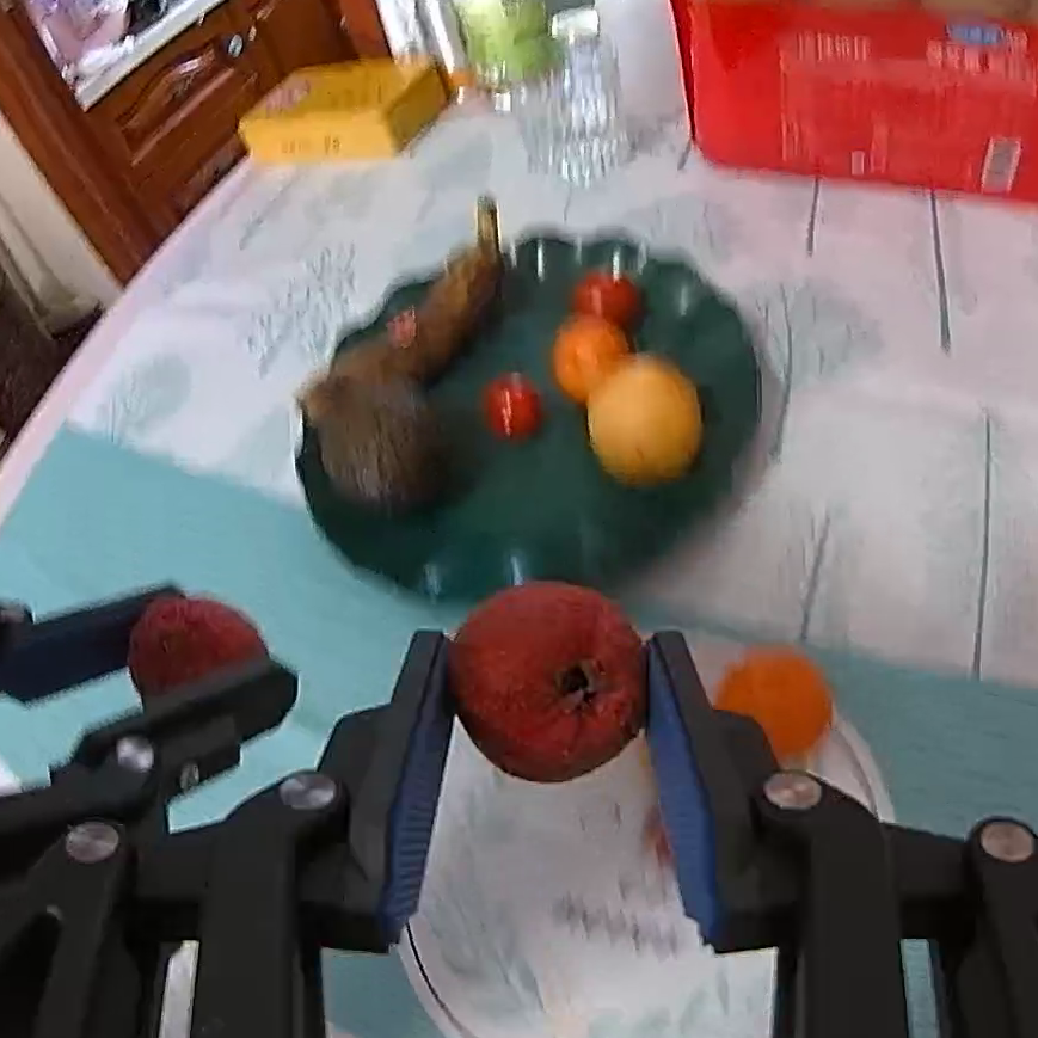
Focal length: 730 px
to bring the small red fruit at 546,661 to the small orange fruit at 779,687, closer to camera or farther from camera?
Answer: farther
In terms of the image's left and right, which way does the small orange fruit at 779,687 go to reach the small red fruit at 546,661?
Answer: left
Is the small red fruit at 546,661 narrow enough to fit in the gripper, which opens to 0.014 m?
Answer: no
